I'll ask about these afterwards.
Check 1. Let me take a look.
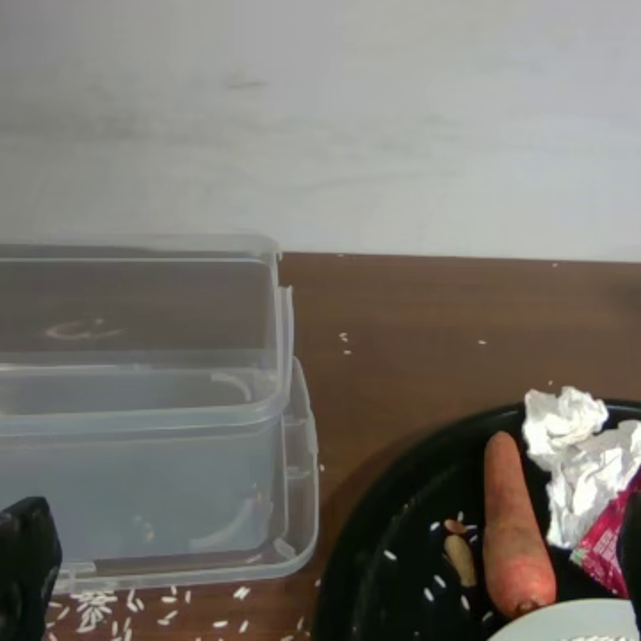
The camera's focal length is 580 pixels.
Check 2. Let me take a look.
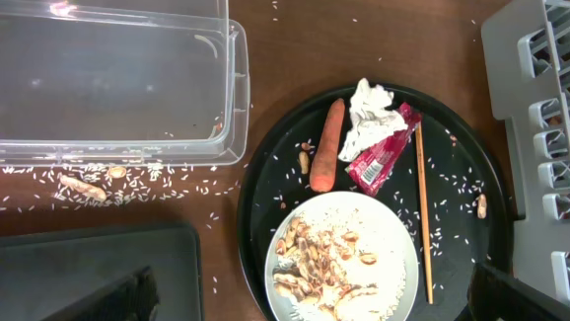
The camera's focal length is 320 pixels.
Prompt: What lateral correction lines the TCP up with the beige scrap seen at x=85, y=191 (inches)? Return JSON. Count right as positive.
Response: {"right_in": -10.1}

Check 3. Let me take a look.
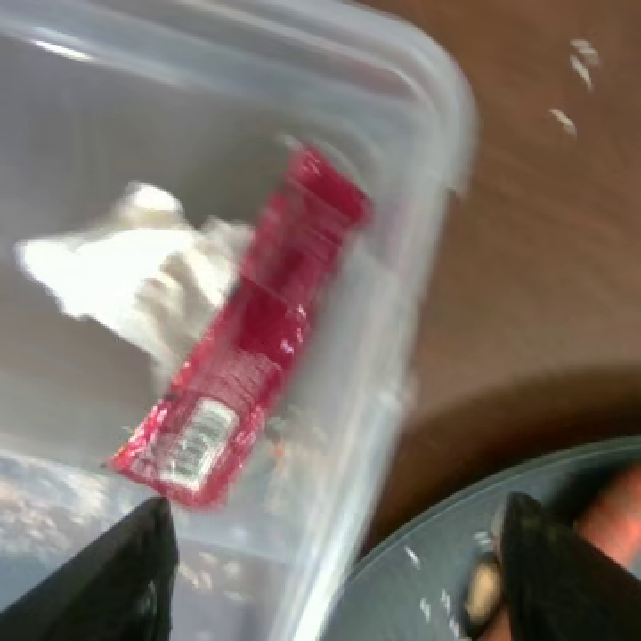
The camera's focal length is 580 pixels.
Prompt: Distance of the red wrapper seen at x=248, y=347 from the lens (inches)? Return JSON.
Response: {"estimate_in": 8.4}

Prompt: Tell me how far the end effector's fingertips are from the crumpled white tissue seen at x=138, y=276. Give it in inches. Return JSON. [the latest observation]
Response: {"estimate_in": 5.9}

